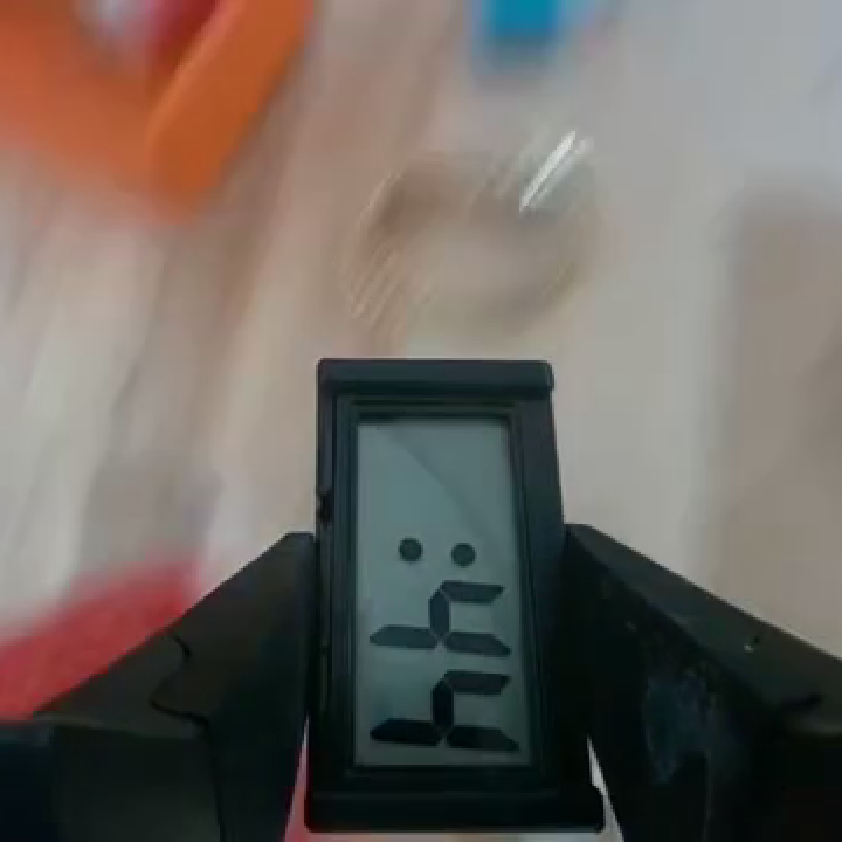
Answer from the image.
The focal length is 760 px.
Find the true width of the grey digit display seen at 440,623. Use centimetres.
~2.2 centimetres.
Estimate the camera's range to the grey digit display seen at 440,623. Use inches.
~4.0 inches.
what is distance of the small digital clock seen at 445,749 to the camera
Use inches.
~3.7 inches.
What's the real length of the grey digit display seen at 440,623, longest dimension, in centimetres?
~4.7 centimetres.
